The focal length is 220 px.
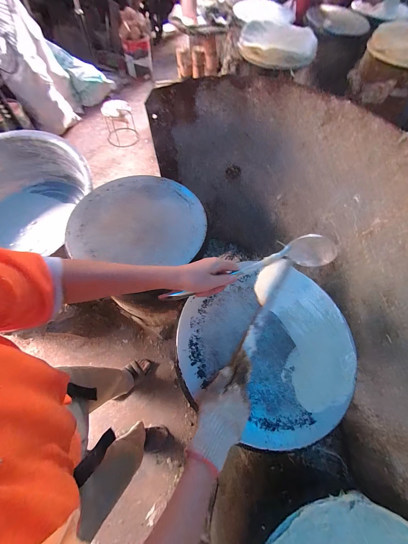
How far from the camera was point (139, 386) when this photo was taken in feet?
3.74

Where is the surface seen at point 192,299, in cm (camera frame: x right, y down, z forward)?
(-2.6, 6.3, 49.7)

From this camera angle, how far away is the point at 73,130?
6.590 feet

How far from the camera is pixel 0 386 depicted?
0.20 metres

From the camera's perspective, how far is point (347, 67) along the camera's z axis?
1.23 meters

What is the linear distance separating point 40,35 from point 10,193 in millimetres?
1917

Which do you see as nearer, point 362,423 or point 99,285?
point 99,285

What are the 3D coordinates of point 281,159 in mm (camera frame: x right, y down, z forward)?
(319, -463, 885)

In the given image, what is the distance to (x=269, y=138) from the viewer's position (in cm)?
81.5

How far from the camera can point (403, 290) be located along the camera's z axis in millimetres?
547

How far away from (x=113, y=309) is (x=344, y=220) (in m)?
1.25

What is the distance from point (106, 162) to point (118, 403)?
182.3 cm

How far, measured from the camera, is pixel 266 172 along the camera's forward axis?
3.176ft

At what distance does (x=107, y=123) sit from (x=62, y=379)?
2345mm

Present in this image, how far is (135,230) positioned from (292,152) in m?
0.69

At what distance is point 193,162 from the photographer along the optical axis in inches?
36.34

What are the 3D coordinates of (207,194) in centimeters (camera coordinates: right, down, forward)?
(1.9, -40.1, 112.3)

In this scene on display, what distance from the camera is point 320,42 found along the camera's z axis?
3.921 ft

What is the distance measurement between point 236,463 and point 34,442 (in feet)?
1.96

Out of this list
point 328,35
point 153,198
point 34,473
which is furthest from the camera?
point 328,35

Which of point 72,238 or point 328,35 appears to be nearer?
point 72,238

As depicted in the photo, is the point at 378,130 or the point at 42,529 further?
the point at 378,130

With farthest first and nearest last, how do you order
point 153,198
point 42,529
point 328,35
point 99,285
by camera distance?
point 328,35
point 153,198
point 99,285
point 42,529
